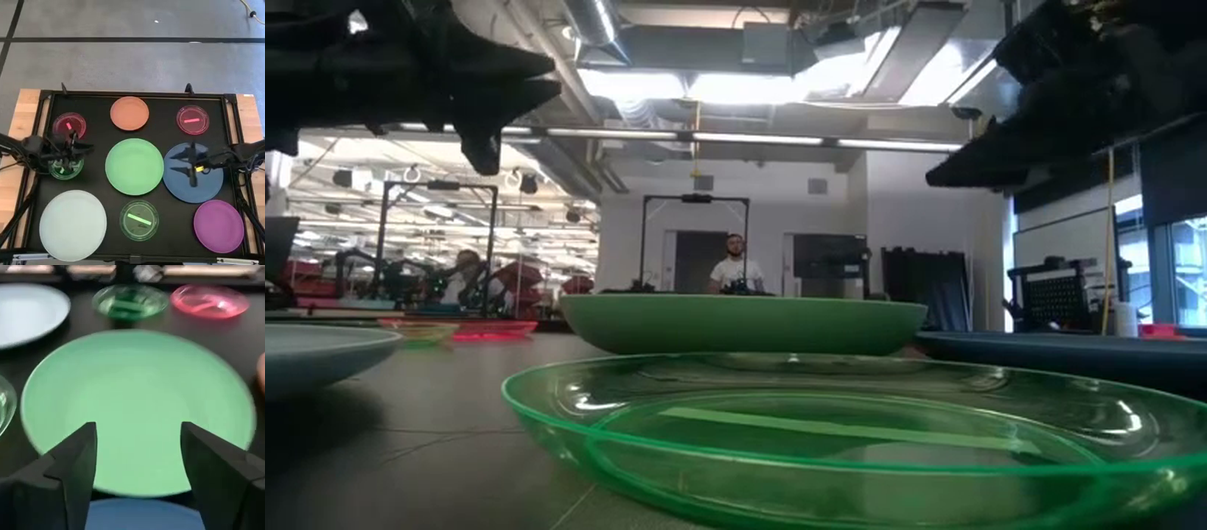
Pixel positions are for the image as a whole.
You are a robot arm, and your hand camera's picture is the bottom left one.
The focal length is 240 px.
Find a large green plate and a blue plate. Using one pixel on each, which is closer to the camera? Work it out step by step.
Large green plate: pixel (136, 397), depth ~ 30.3 cm
Blue plate: pixel (145, 514), depth ~ 19.8 cm
Depths: 19.8 < 30.3
Closer to the camera: blue plate
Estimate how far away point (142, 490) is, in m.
0.187
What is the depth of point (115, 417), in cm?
28.0
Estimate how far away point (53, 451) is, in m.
0.077
